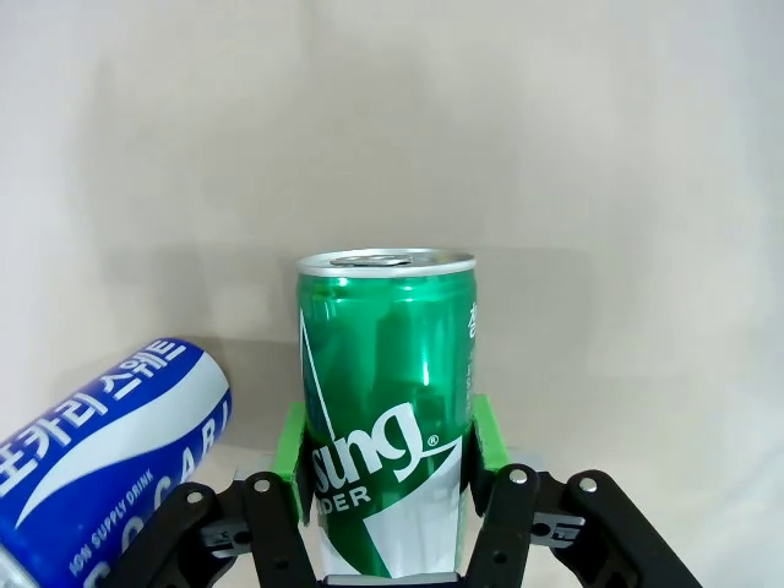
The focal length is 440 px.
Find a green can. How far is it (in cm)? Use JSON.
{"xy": [386, 369], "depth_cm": 10.9}
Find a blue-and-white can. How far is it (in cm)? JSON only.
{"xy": [110, 461], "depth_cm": 9.9}
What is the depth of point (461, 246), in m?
0.17
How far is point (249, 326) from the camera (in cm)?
17.6
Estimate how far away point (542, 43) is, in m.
0.15
